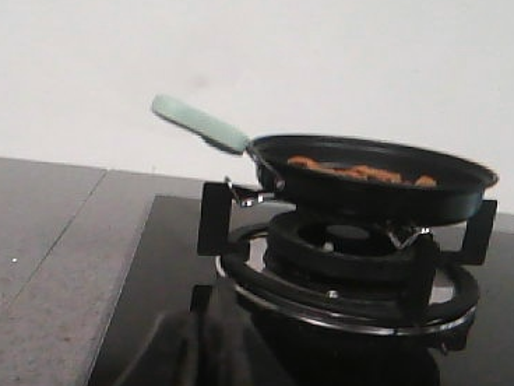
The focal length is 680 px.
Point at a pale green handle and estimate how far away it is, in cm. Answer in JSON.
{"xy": [197, 125], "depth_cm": 39.2}
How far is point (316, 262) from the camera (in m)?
0.427
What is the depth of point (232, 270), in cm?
44.7
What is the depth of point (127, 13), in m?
0.698
